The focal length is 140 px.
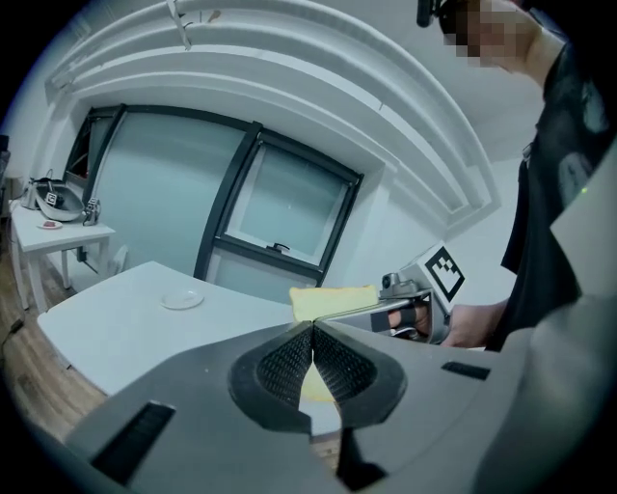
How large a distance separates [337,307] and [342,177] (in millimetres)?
1119

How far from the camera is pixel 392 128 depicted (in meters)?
0.712

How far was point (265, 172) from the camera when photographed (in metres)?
0.985

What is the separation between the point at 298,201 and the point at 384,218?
24.96 inches

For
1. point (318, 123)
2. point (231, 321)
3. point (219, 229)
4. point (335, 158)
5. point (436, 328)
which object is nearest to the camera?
point (436, 328)

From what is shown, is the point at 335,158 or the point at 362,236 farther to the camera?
the point at 335,158

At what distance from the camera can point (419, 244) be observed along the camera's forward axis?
41.40 inches

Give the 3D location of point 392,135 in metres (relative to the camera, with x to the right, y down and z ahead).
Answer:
(0.564, -0.766, 0.764)

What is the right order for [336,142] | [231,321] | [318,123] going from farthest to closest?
1. [336,142]
2. [318,123]
3. [231,321]

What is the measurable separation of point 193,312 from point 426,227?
62.80 inches

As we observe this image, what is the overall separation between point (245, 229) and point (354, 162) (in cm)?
95.4

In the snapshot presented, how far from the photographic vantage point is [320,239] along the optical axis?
1.165 metres

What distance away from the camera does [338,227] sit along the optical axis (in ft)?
3.678

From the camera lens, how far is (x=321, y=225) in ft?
3.764

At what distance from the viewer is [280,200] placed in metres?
1.045

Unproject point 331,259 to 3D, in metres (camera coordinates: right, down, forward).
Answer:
(0.167, 0.086, 1.125)

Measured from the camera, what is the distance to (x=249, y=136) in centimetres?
83.6

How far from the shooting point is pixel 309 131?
0.802 meters

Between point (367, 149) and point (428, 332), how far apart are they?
101.3 centimetres

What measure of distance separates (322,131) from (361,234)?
695 mm

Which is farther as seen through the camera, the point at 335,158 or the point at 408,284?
the point at 335,158

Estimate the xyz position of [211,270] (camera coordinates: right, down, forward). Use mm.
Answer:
(-765, 176, 1005)
